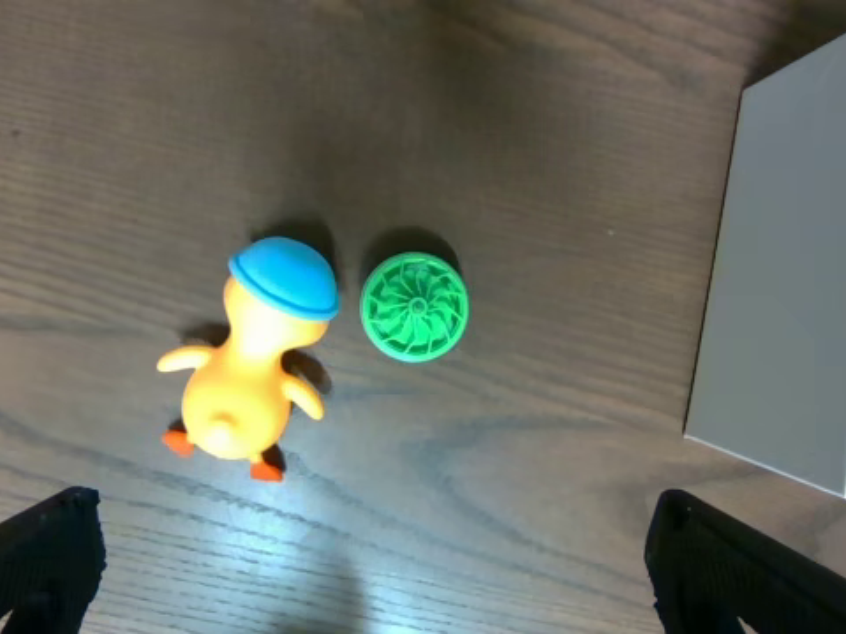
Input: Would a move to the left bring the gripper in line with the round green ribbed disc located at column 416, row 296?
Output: no
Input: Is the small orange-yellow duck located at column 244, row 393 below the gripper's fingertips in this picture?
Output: no
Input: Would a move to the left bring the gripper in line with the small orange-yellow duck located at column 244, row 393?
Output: yes
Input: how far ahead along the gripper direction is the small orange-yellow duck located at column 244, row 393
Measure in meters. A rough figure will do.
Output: approx. 0.14 meters
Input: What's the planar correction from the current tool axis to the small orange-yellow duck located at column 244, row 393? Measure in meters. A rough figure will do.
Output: 0.05 meters left; 0.07 meters down
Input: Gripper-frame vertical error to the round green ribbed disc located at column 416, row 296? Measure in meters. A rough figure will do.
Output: 0.04 meters down
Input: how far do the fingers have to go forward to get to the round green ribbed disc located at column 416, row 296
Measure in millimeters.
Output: approx. 175 millimeters
